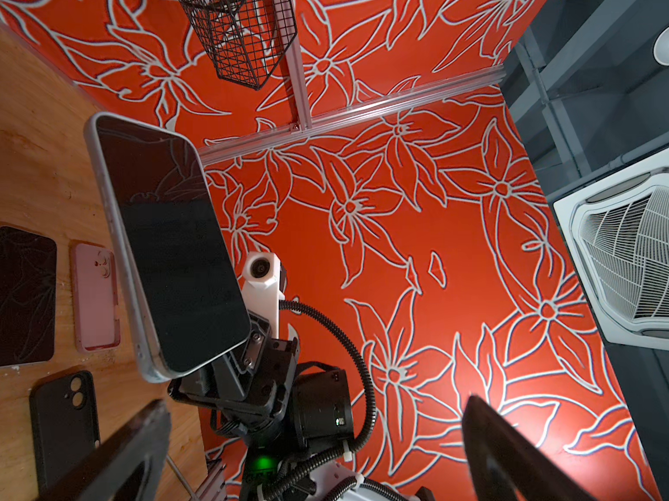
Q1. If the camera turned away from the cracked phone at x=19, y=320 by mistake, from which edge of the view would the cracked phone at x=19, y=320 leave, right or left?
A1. left

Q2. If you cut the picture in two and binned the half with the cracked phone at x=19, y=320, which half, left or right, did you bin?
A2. left

